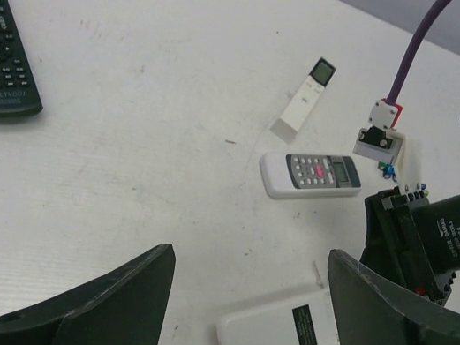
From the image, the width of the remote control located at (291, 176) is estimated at five centimetres.
